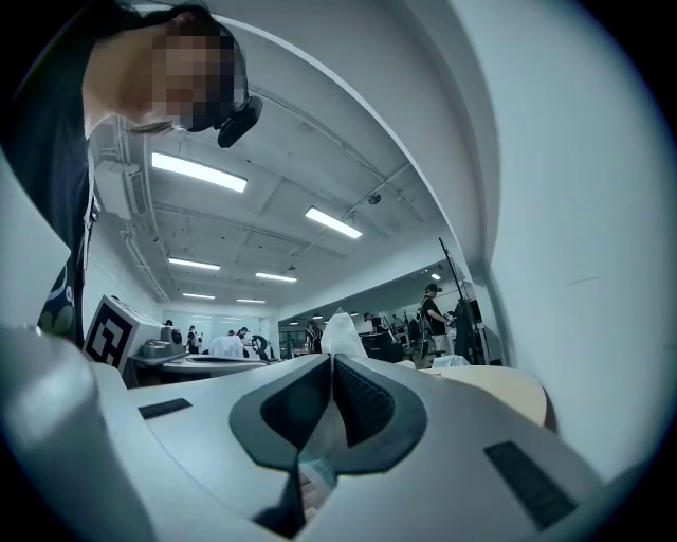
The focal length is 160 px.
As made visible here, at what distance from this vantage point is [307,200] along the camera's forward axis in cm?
275.6

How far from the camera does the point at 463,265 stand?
2.657 metres

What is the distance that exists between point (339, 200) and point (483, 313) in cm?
317.6

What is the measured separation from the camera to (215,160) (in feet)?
5.533

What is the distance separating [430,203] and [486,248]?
2.381m

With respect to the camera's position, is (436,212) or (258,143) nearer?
(258,143)

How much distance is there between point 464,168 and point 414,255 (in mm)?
3279

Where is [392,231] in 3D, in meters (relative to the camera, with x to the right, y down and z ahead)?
(1.350, -1.007, 3.731)

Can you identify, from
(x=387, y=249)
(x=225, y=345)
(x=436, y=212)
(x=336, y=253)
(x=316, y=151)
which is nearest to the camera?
(x=225, y=345)

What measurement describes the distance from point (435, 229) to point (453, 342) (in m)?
2.332

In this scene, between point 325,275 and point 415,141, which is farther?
point 325,275

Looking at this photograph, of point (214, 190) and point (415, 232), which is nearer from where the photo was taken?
point (214, 190)

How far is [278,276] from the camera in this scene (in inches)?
174.09

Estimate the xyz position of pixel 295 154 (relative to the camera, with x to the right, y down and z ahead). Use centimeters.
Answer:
(-56.8, -160.0, 183.6)

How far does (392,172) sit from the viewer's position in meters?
2.087

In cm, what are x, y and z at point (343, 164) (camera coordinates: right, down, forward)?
(8.0, -157.1, 207.2)

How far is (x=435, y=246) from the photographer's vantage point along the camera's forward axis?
3093mm

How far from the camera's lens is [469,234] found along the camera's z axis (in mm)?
810

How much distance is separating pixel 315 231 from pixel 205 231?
2.693 m

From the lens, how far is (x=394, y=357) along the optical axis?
4.912 ft

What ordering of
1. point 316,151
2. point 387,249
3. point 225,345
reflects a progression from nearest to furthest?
point 225,345 < point 316,151 < point 387,249

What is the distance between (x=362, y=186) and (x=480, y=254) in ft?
6.680

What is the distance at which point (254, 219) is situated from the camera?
2976mm
